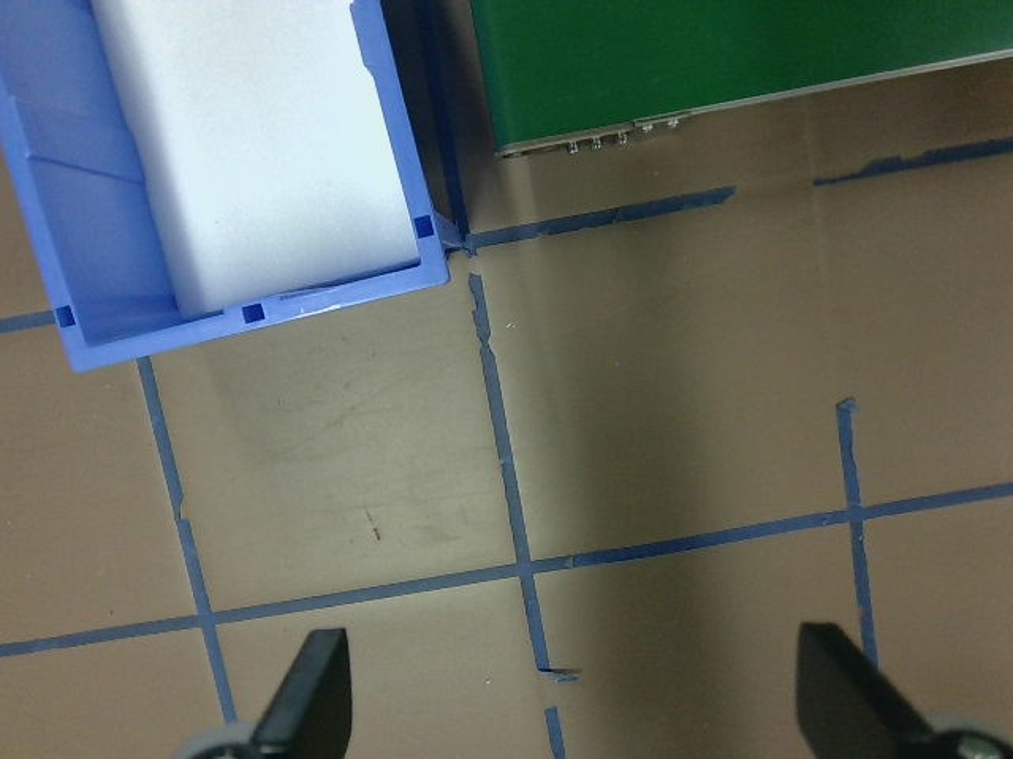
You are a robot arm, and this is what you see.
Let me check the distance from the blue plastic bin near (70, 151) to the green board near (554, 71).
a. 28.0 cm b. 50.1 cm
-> a
